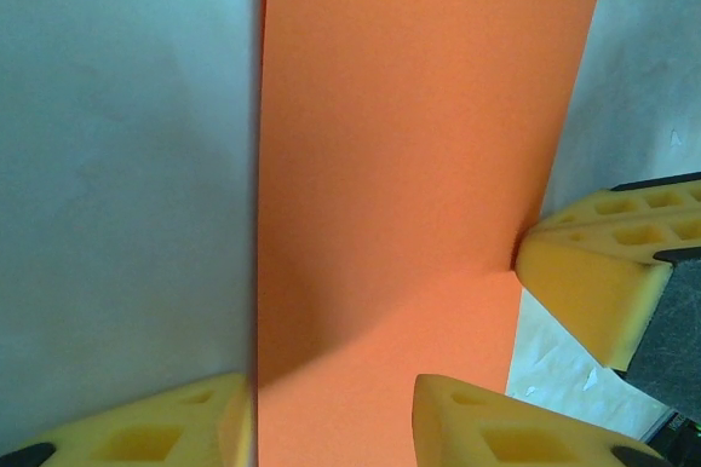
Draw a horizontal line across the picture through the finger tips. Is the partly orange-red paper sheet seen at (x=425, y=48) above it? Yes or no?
yes
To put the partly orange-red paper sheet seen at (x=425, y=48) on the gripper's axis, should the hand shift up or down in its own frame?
up
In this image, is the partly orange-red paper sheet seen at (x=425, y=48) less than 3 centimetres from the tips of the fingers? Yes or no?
no
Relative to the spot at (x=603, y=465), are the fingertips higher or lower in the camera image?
higher
